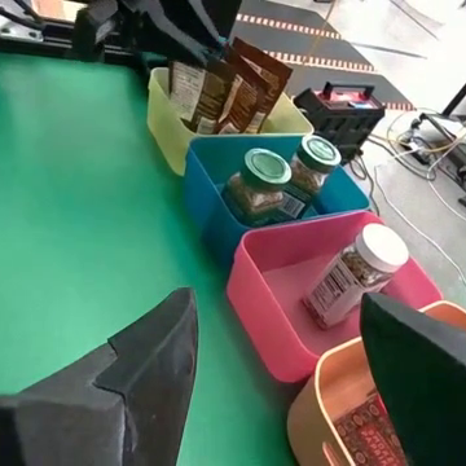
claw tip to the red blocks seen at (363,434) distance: 9.9 inches
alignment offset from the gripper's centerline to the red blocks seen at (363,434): right by 3.0 inches; down by 7.5 inches
